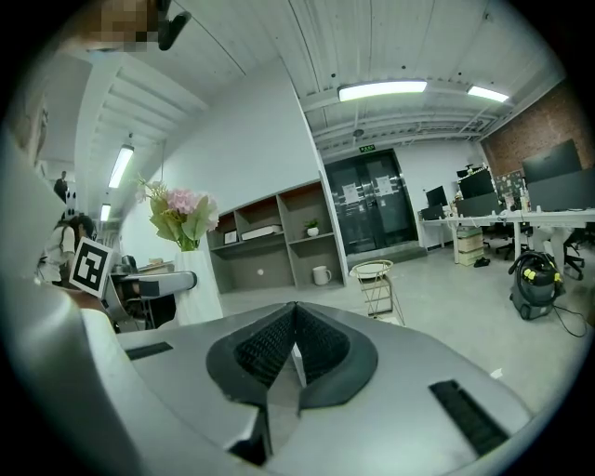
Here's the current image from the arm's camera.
Point to the flowers, then give the depth in cm. (178,214), 17 cm
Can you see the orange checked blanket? No.
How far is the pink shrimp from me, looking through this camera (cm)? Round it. Not visible.
